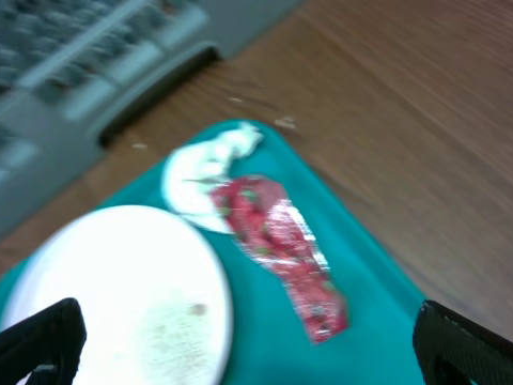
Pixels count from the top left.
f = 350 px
can u tell if the large plate at (127, 260) is left or right of gripper
Answer in a sentence. I'd say left.
The teal tray at (368, 356): how far in front of the fingers, along the direction the hand points? A rough figure will do. Tell me briefly. Approximately 10 centimeters.
Which way must you shift to be aligned with the teal tray at (368, 356): left or right? Tell me briefly. Should be right.
